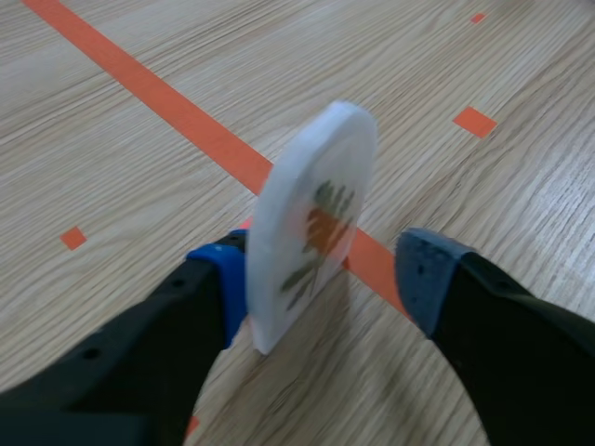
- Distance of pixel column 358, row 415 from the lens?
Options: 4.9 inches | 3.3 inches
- 4.9 inches
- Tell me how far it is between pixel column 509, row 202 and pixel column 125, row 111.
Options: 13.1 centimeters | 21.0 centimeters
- 21.0 centimeters
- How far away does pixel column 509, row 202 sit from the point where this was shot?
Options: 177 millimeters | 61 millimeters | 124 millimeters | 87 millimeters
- 177 millimeters
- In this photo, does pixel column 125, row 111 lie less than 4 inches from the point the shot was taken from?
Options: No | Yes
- No
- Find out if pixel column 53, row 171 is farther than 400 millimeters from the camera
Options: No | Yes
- No
